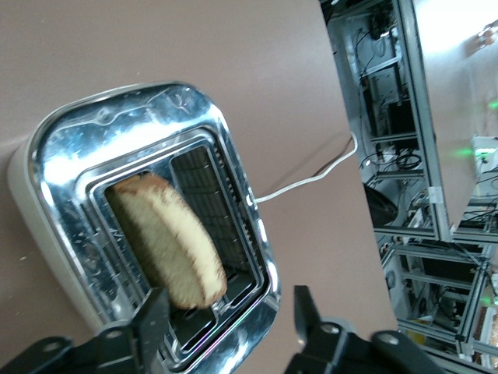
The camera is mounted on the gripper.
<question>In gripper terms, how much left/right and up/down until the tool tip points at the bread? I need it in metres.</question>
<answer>left 0.042 m, up 0.022 m</answer>
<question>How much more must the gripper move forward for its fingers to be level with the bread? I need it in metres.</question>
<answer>0.033 m</answer>
